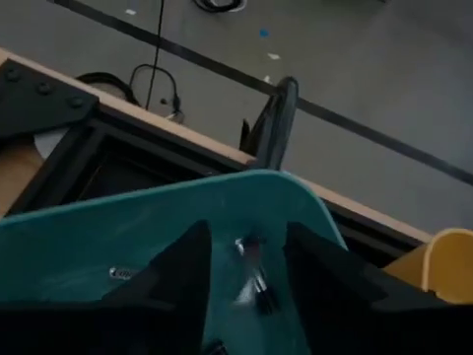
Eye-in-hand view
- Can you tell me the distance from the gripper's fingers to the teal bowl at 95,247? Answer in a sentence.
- The teal bowl at 95,247 lies roughly 0.080 metres from the fingertips.
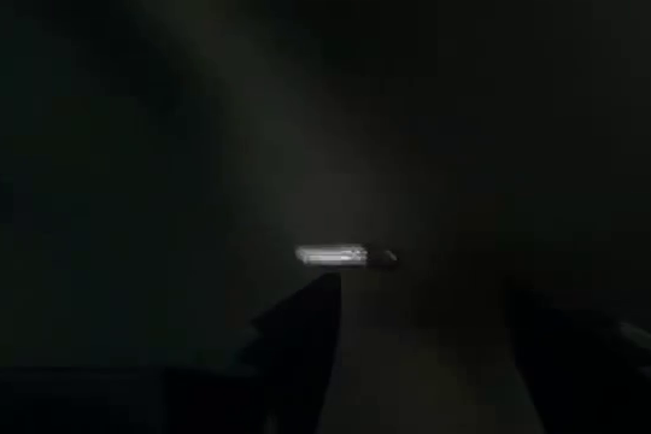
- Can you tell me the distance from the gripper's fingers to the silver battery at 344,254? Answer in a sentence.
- The silver battery at 344,254 lies roughly 0.082 metres from the fingertips.
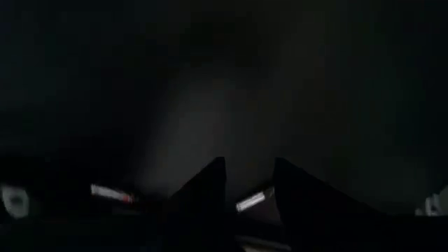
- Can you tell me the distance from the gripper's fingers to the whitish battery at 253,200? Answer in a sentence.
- The whitish battery at 253,200 lies roughly 0.136 metres from the fingertips.
